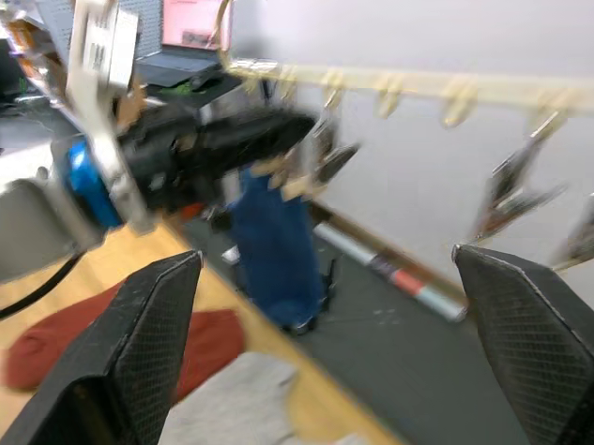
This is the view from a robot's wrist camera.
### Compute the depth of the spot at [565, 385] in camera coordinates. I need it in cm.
Around 6.4 cm

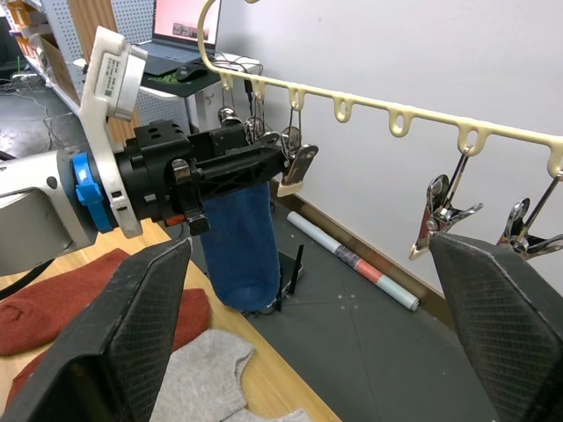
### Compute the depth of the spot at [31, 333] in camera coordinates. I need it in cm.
Around 33.8 cm

